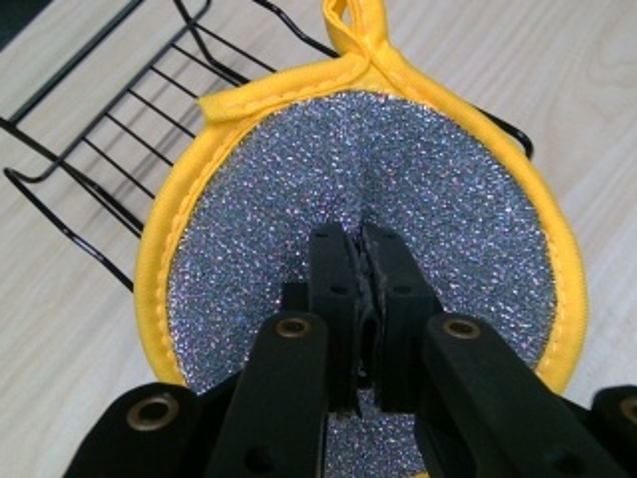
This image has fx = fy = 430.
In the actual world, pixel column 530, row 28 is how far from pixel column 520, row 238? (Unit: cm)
I'd say 18.6 centimeters.
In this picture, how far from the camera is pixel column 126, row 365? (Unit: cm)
About 21.7 centimeters.
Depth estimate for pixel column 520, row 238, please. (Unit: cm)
Looks like 11.6 centimeters.
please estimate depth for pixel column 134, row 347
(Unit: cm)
Roughly 22.0 centimeters.
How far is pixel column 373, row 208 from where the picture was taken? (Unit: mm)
Depth: 119 millimeters.
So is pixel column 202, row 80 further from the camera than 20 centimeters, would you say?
yes
